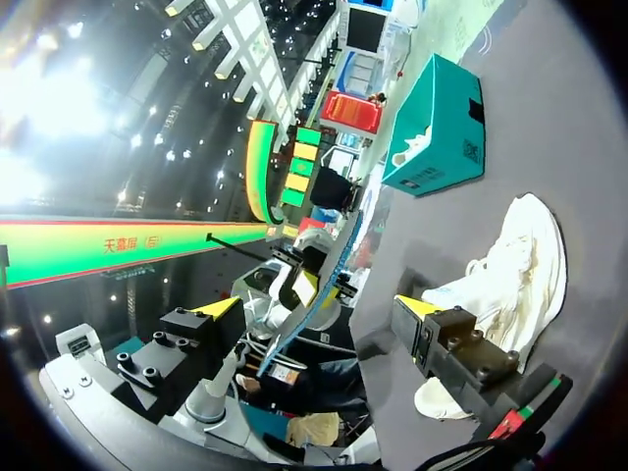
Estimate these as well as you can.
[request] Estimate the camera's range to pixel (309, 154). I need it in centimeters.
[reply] approx. 775.4 cm
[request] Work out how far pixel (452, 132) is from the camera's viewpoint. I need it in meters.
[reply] approx. 0.314 m
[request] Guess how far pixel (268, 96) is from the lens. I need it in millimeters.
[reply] approx. 7006 mm
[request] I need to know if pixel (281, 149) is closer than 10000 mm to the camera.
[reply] yes
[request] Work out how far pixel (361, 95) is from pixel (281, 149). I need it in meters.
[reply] approx. 3.894 m
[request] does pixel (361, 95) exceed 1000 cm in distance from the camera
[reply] no
